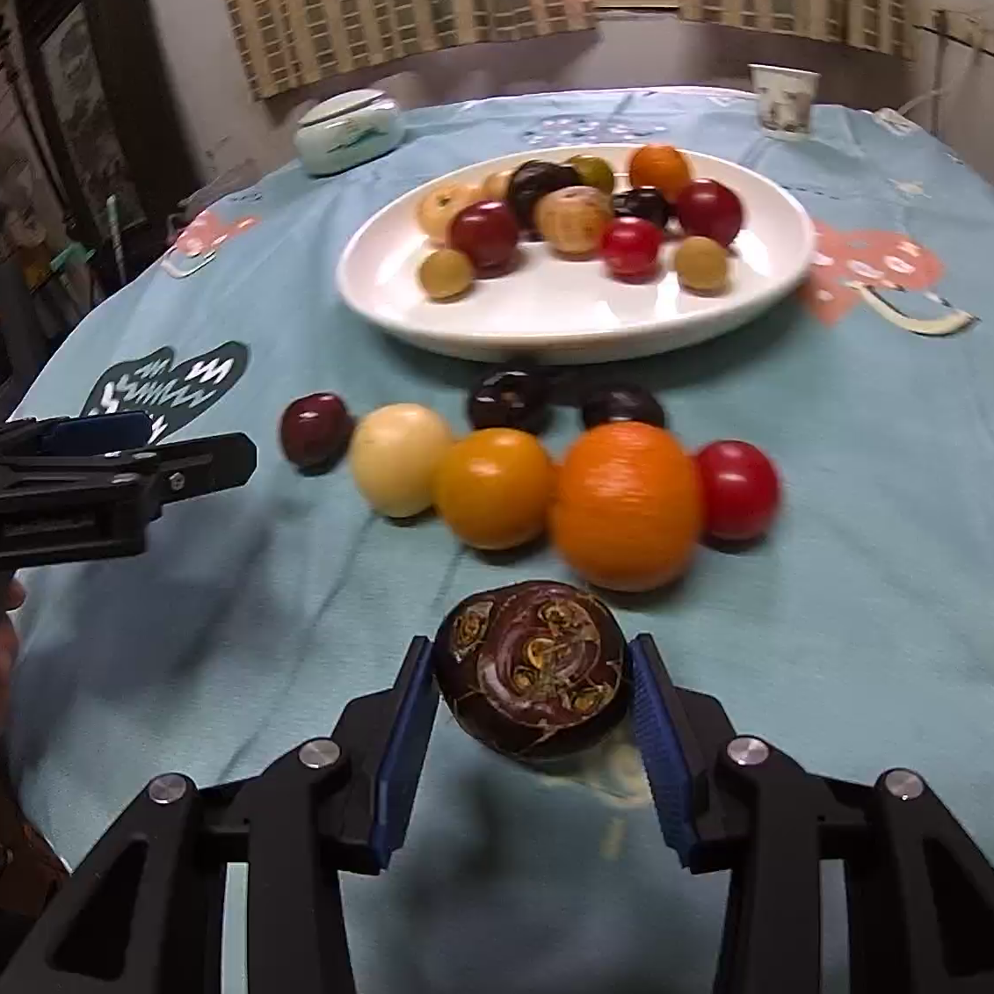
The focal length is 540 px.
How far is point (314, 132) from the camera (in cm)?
47.0
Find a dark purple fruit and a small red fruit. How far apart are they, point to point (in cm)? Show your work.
Dark purple fruit: pixel (531, 659), depth ≈ 10.5 cm
Small red fruit: pixel (741, 484), depth ≈ 14.6 cm
Gap across the image ≈ 7.0 cm
Depth gap = 14.6 − 10.5 = 4.1 cm
Total distance = √(gap across the image² + depth gap²) = √(7.0² + 4.1²) = 8.1 cm
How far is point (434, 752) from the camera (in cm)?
13.4
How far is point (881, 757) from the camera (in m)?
0.111
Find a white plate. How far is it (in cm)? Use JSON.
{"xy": [555, 310], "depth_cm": 24.3}
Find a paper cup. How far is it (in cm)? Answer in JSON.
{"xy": [785, 91], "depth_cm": 37.1}
